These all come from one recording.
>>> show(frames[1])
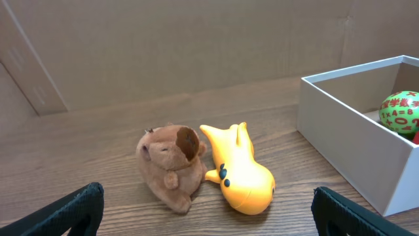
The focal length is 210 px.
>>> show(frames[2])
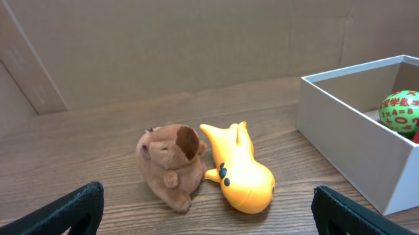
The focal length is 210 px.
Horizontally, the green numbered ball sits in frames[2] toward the right.
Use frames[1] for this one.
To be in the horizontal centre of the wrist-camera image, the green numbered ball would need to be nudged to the left.
